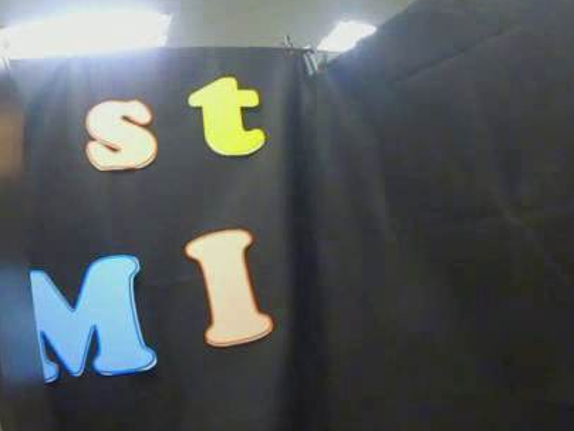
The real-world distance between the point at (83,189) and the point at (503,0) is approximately 1023 mm.
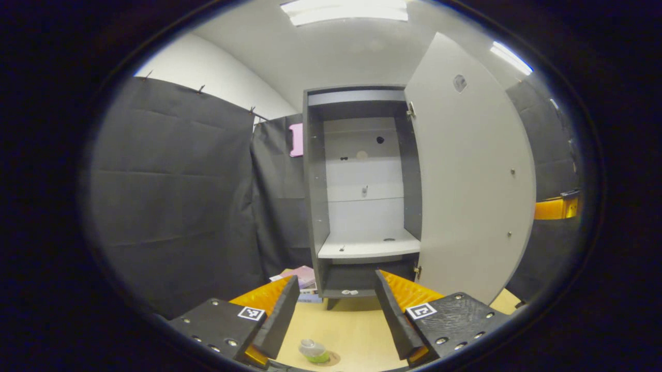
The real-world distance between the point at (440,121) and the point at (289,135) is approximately 1092 mm.
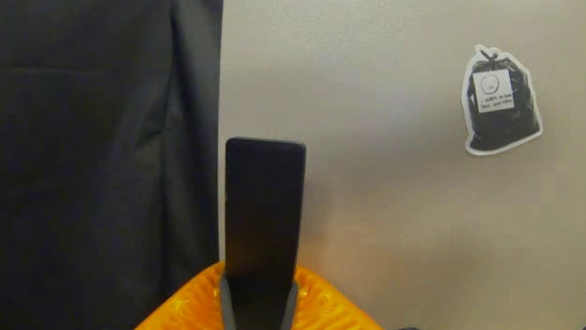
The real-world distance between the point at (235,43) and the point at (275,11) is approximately 32 mm.
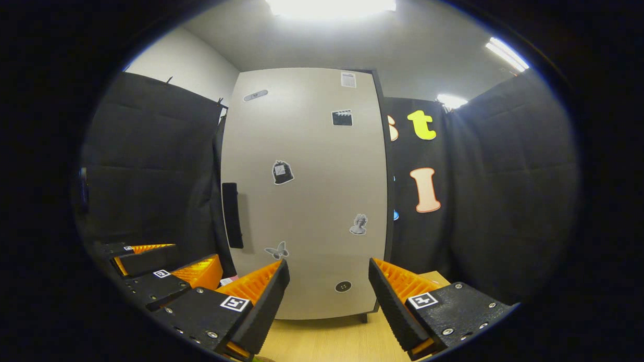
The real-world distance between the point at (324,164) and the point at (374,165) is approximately 108 mm.
